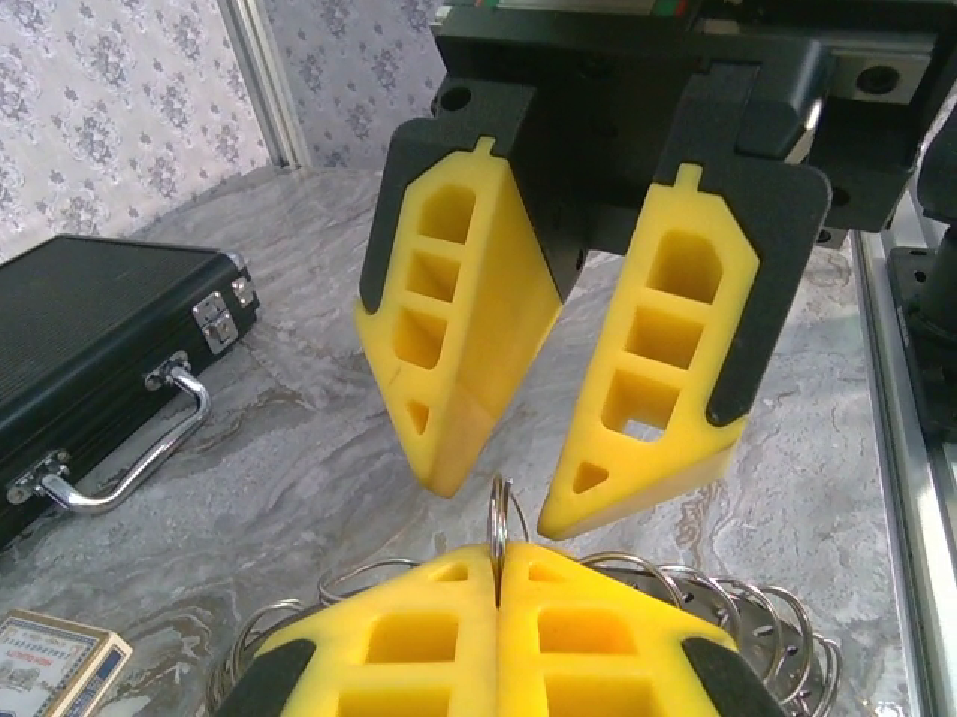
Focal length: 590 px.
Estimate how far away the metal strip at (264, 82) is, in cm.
80.2
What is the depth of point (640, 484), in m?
0.093
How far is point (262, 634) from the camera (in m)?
0.262
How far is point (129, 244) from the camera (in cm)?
47.0
